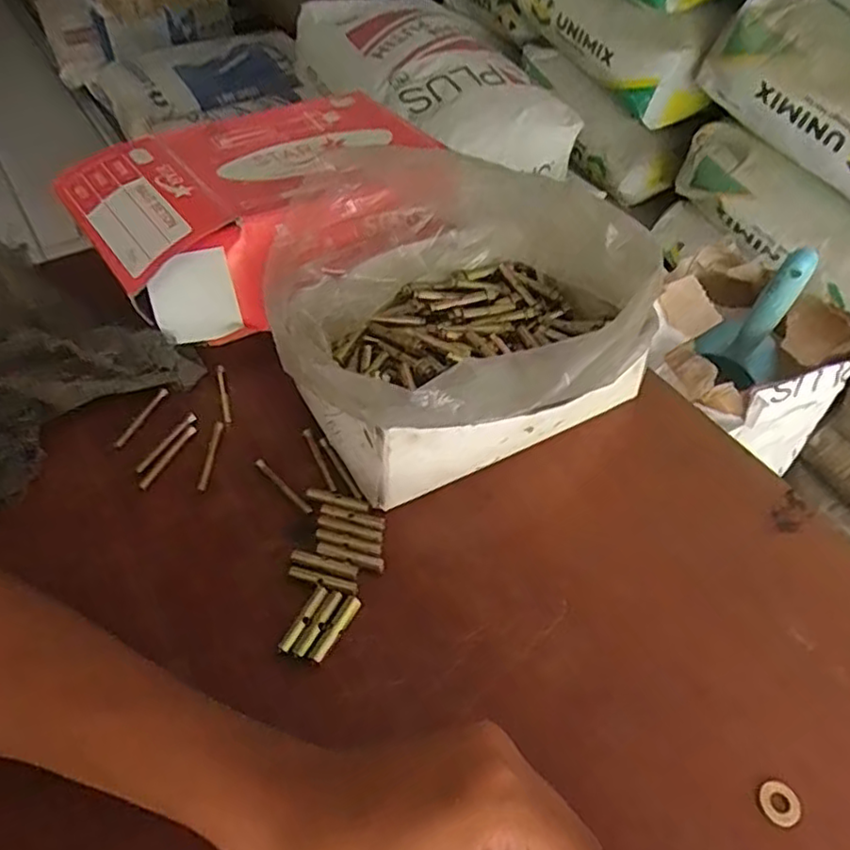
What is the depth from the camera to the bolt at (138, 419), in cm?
39.7
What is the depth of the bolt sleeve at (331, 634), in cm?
32.2
